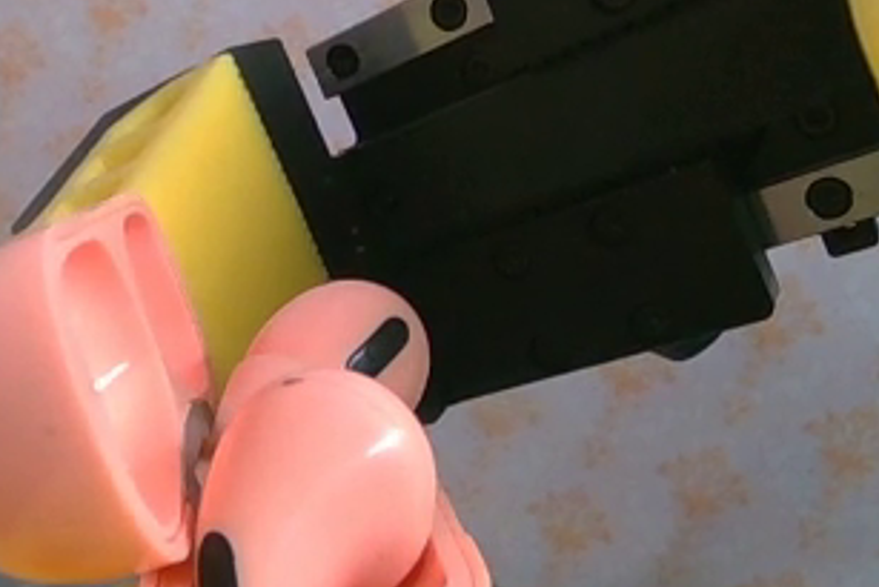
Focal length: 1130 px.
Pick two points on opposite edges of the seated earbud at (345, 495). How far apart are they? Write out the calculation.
Physical span ≈ 1.5 cm
Endpoints: (204, 495), (436, 495)
Apparent span = 436 - 204 = 232 px
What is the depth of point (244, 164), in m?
0.15
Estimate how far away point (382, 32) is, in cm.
17.4
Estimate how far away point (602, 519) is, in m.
0.76
